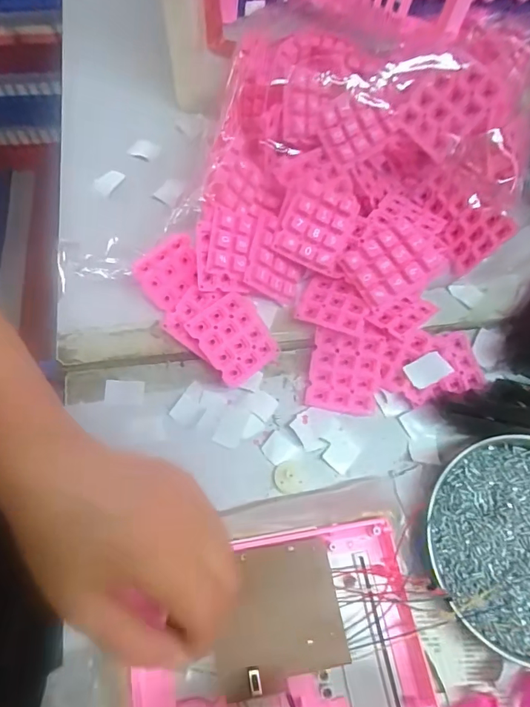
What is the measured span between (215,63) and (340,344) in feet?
1.045

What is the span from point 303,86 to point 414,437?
26.9 cm

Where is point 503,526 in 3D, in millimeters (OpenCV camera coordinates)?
(156, 115, 302)

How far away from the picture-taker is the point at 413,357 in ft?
1.121

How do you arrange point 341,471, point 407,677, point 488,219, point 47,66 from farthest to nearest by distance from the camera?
point 47,66
point 488,219
point 341,471
point 407,677

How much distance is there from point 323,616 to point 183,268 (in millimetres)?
260

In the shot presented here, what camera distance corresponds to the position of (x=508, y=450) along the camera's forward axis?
1.080 ft

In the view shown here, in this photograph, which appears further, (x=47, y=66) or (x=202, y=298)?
(x=47, y=66)

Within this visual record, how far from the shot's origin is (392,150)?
0.364m

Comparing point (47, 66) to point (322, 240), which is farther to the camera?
point (47, 66)

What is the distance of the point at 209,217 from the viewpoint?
0.340 meters

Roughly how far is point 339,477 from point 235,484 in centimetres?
7.5

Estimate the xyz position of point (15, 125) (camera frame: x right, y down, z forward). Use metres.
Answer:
(-0.618, -0.562, 1.097)

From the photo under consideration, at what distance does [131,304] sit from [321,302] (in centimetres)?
14.7

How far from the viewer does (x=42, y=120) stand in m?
1.101

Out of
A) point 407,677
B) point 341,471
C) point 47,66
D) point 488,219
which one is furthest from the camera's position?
point 47,66

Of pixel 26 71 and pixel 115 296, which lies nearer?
pixel 115 296

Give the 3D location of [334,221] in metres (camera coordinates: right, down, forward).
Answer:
(0.050, -0.097, 0.341)

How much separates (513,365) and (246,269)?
0.211m

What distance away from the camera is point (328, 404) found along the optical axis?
0.339 metres

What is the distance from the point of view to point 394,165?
0.381 metres

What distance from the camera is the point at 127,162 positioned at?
1.375ft

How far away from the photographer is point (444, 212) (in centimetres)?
37.4
